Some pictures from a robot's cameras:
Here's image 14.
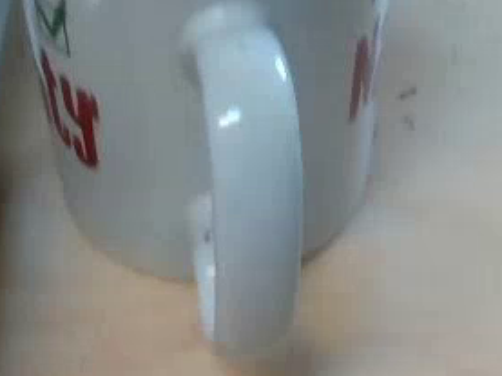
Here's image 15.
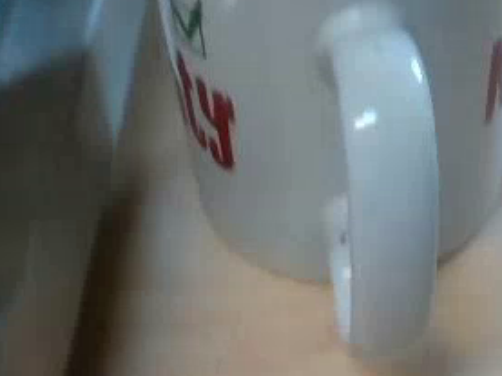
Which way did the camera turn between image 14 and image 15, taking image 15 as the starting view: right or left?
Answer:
right
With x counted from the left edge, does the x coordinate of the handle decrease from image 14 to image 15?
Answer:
no
